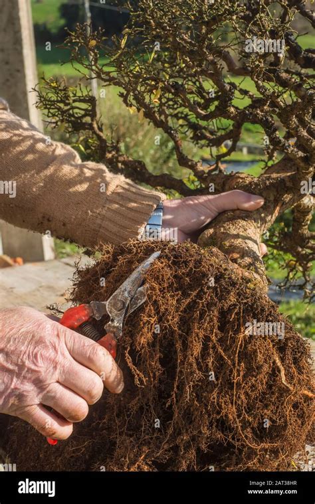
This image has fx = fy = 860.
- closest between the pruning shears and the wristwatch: pruning shears
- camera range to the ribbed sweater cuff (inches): 35
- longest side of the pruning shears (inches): 7
